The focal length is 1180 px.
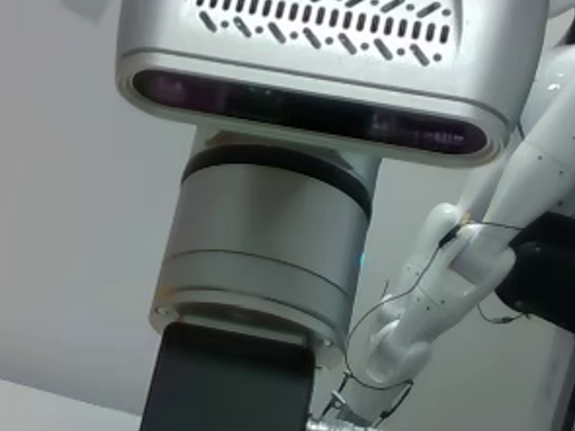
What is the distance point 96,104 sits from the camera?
2.685ft

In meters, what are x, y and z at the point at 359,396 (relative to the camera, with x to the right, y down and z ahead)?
(0.116, 0.292, 1.916)

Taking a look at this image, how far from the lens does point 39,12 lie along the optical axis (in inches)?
31.99

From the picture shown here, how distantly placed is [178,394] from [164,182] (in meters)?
0.549

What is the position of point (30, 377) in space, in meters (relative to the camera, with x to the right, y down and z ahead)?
(-0.185, 0.116, 0.840)

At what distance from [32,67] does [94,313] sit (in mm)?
178

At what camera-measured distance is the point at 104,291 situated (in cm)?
83.2

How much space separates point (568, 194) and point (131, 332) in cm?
122.8

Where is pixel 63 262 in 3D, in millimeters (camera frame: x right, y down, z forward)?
(-158, 33, 831)

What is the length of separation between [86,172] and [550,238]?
4.130 ft

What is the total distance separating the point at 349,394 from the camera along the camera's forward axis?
1.917 metres

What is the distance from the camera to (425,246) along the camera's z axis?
2.002 meters

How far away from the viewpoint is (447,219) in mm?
2031

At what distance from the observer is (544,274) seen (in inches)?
76.38

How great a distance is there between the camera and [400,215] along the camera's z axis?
8.568ft

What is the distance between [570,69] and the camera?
193.5 centimetres
